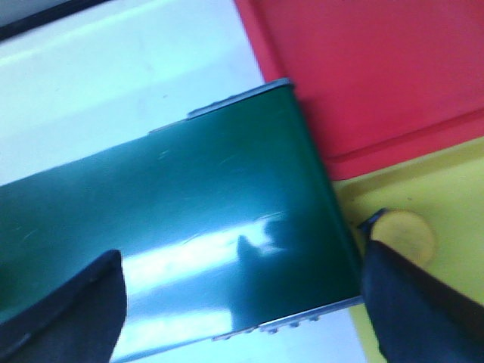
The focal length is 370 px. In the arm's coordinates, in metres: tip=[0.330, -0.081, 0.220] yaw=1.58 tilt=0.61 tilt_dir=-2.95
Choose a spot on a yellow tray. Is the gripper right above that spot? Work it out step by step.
Yellow tray: pixel (439, 185)
Going straight down, the gripper lands at: (274, 269)
Error right in the picture ≈ 0.132 m
Error up in the picture ≈ 0.062 m
Picture right, in the arm's axes = (cos(yaw), sin(yaw)) = (cos(1.58), sin(1.58)) = (-0.009, 1.000)
Picture up, in the arm's axes = (-sin(yaw), cos(yaw)) = (-1.000, -0.009)
Move = error right * picture right + error up * picture up = 0.132 * (-0.009, 1.000) + 0.062 * (-1.000, -0.009) = (-0.063, 0.131) m
New position = tip + move = (0.330, -0.081) + (-0.063, 0.131) = (0.267, 0.050) m
Length of the move = sqrt((-0.063)^2 + 0.131^2) = 0.145 m
Lined up (within 0.02 m)? 0.145 >= 0.02, so no
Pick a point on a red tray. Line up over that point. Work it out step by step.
Red tray: pixel (387, 73)
Going straight down, the gripper lands at: (274, 269)
Error right in the picture ≈ 0.101 m
Error up in the picture ≈ 0.161 m
Picture right, in the arm's axes = (cos(yaw), sin(yaw)) = (cos(1.58), sin(1.58)) = (-0.009, 1.000)
Picture up, in the arm's axes = (-sin(yaw), cos(yaw)) = (-1.000, -0.009)
Move = error right * picture right + error up * picture up = 0.101 * (-0.009, 1.000) + 0.161 * (-1.000, -0.009) = (-0.162, 0.100) m
New position = tip + move = (0.330, -0.081) + (-0.162, 0.100) = (0.168, 0.019) m
Length of the move = sqrt((-0.162)^2 + 0.100^2) = 0.190 m
Lined up already (within 0.02 m)? 0.190 >= 0.02, so no
